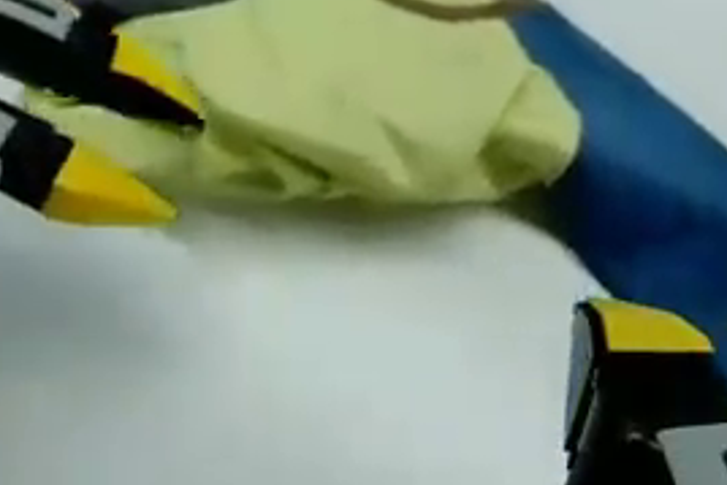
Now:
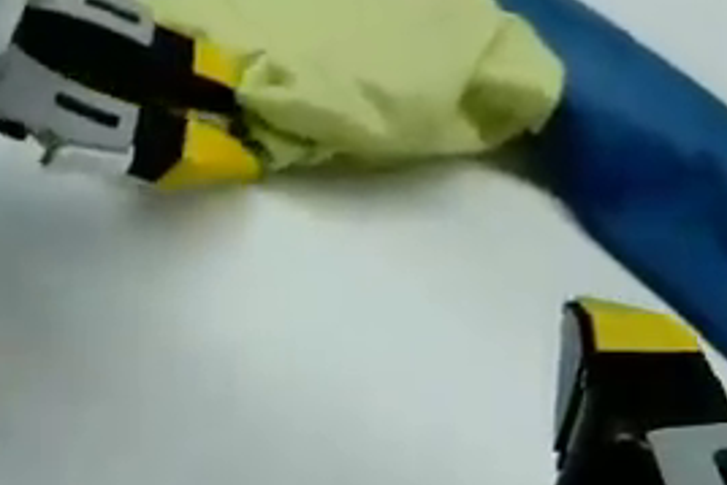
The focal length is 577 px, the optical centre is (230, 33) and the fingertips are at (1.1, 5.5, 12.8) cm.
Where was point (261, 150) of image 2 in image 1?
[275, 179]
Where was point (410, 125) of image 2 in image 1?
[432, 177]
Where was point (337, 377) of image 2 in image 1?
[344, 410]
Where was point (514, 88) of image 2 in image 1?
[533, 142]
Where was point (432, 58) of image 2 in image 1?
[454, 101]
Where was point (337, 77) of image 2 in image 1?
[359, 115]
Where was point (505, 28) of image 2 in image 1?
[530, 79]
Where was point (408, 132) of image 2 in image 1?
[429, 183]
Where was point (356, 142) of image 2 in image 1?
[374, 185]
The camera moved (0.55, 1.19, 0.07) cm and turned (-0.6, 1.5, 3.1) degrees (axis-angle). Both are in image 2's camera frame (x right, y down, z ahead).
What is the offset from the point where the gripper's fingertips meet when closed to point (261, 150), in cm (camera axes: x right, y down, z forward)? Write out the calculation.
Same point in image 1: (275, 179)
Lens distortion: too large to triangulate
Depth ≈ 25.8 cm
Right of the camera = (x - centre x) · depth / focal length = (261 - 230) · 25.8 / 577 = 1.4 cm
Down from the camera = (y - centre y) · depth / focal length = (150 - 33) · 25.8 / 577 = 5.2 cm
From the fingertips = (right, down, depth) - fingertips = (1.4, 5.2, 25.8) - (1.1, 5.5, 12.8) = (0.3, -0.3, 13.0) cm
Between the fingers? no
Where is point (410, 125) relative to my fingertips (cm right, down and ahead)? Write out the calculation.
Same point in image 1: (432, 177)
Lens distortion: too large to triangulate
Depth ≈ 22.6 cm
Right of the camera ≈ 7.4 cm
Down from the camera ≈ 3.8 cm
From the fingertips = (right, down, depth) - fingertips = (7.4, 3.8, 22.6) - (1.1, 5.5, 12.8) = (6.3, -1.7, 9.8) cm
Between the fingers? no
